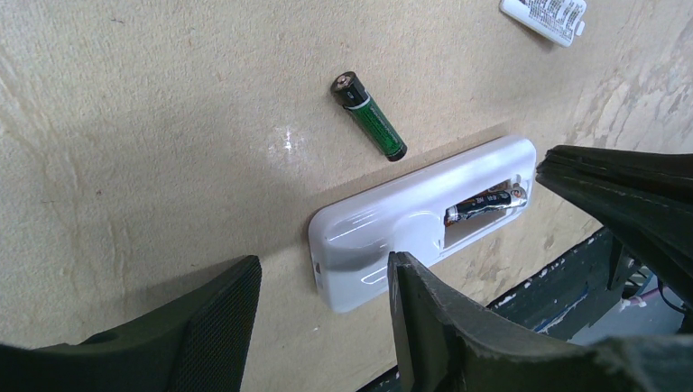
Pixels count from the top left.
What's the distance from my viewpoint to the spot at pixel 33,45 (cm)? 9.3
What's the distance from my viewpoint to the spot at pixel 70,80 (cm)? 9.9
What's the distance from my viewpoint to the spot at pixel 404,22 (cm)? 14.9
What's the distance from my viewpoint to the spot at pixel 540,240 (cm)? 28.4
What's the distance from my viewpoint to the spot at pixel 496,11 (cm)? 17.5
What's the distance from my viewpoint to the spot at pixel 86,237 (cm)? 11.4
